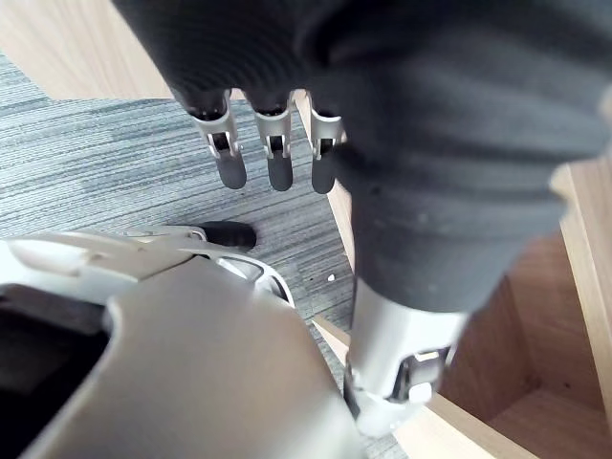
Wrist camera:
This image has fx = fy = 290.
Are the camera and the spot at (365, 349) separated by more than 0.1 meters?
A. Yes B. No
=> B. No
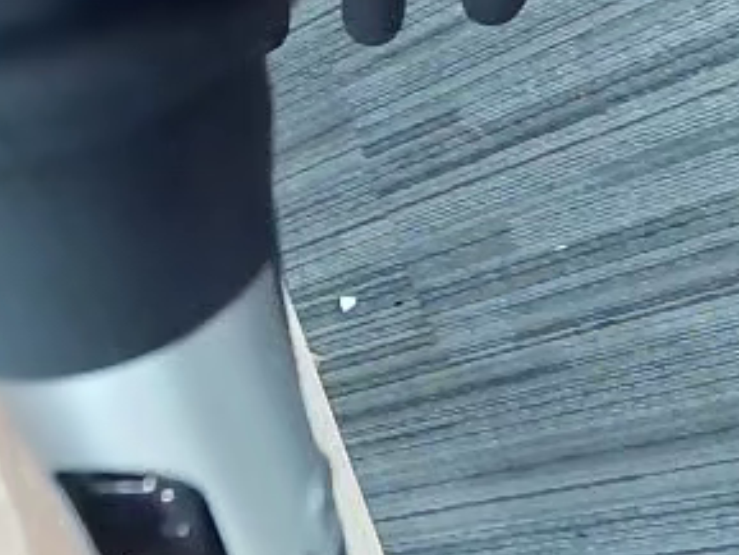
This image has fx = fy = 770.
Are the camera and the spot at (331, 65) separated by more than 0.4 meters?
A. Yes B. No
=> A. Yes
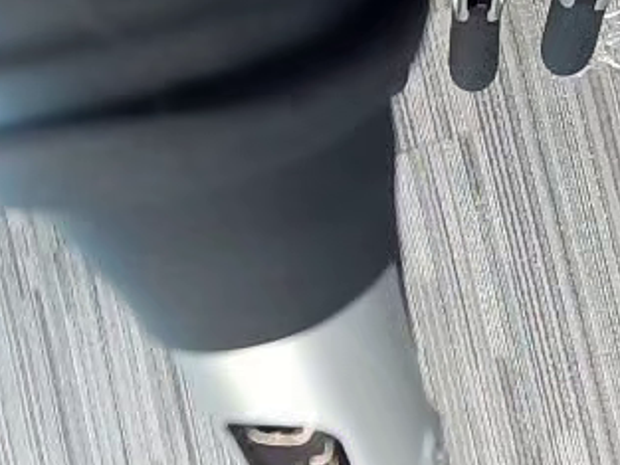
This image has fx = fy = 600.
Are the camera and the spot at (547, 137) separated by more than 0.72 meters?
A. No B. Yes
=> A. No
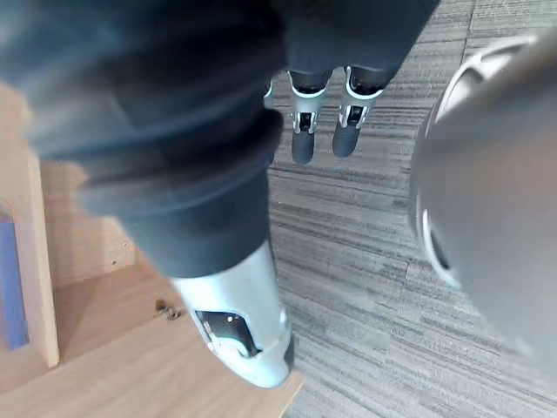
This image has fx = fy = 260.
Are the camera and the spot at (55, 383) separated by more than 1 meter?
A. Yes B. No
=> B. No
